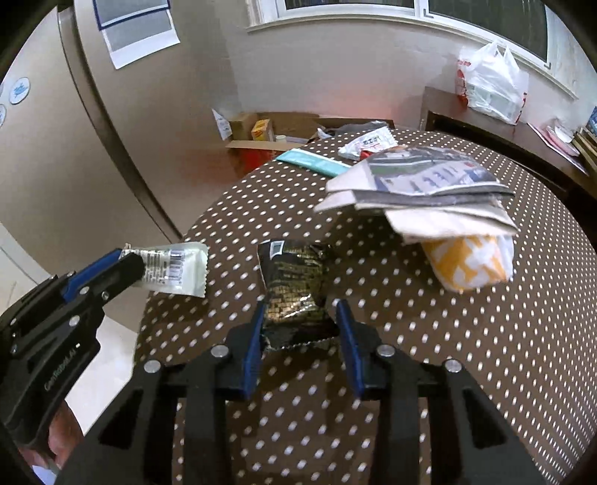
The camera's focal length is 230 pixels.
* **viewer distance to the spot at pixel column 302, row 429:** 103 mm
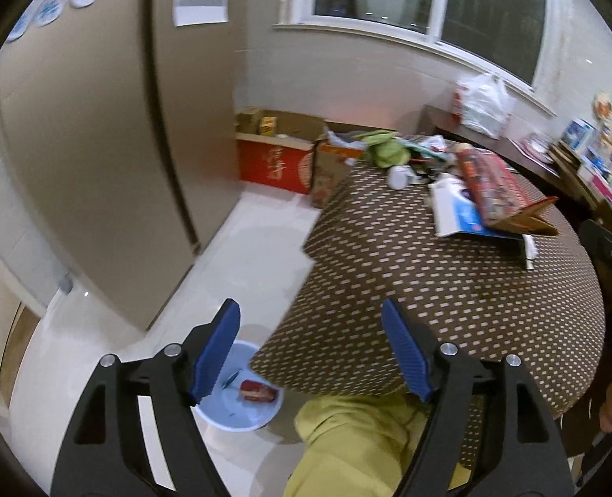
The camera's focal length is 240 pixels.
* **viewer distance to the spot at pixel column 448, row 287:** 203 mm
